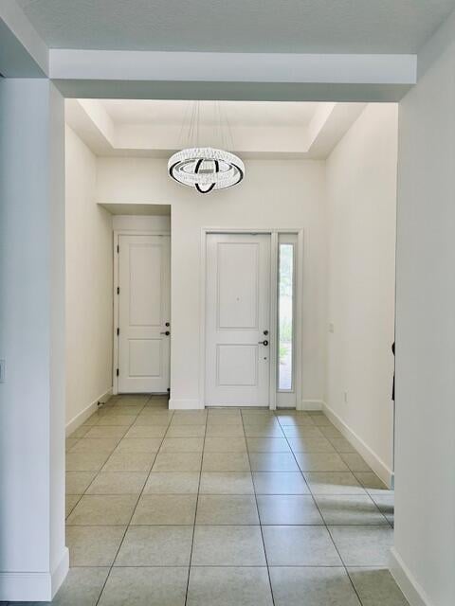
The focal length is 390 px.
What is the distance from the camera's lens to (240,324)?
4863 mm

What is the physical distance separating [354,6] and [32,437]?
2.30 meters

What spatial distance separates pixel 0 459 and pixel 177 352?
9.81 ft

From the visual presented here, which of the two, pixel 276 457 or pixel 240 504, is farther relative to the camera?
pixel 276 457

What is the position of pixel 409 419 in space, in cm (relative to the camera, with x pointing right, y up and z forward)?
(88, -57, 187)

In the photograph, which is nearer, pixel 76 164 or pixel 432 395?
pixel 432 395

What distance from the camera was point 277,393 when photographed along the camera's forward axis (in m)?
4.84

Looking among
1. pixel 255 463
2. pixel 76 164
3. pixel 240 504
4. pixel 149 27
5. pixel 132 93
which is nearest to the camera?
pixel 149 27

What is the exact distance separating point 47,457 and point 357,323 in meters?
2.73

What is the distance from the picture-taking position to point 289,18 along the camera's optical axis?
1586 mm

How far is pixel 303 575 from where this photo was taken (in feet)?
6.48

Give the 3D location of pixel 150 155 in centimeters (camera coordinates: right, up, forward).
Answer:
(-92, 176, 461)

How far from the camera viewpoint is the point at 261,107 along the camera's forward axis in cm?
394

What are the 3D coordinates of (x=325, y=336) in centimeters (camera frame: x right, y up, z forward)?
(118, -41, 466)

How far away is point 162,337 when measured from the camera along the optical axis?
5438 millimetres

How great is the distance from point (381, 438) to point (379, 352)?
664 millimetres

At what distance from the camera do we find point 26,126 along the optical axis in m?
1.79

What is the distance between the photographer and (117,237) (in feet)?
17.6

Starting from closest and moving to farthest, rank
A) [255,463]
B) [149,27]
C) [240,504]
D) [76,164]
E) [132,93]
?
[149,27] → [132,93] → [240,504] → [255,463] → [76,164]

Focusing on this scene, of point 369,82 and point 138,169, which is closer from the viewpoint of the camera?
point 369,82

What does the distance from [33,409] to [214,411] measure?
312 centimetres

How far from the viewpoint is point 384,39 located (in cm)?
172

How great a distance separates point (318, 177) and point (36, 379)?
398 cm
